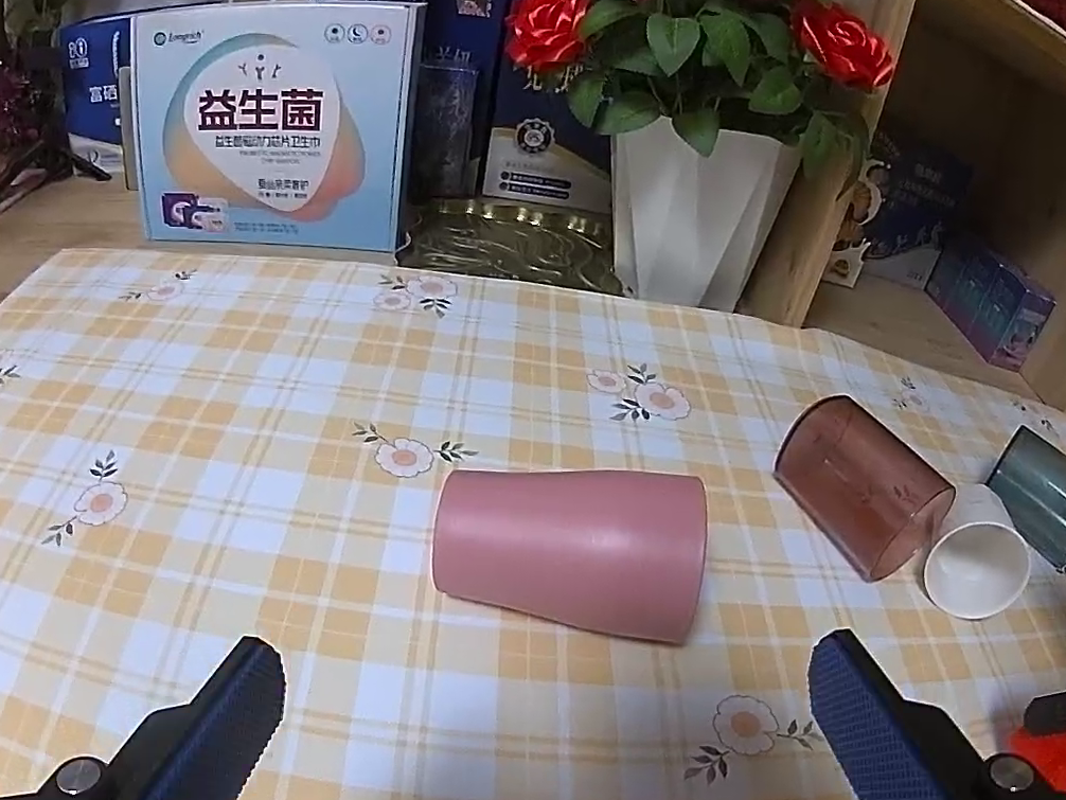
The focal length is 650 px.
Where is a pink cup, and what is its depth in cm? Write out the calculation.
Position in the image: (570, 551)
Edges: (433, 532), (706, 563)
Size in pixels = √((706 - 433)² + (563 - 532)²) = 275 px
Physical size ≈ 10.6 cm
Distance = focal length · physical size / size in pixels = 650 · 10.6 / 275 = 25.1 cm
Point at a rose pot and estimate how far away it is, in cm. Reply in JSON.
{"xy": [695, 213], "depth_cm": 48.8}
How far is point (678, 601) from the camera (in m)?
0.240
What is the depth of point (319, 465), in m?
0.329
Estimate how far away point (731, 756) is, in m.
0.243
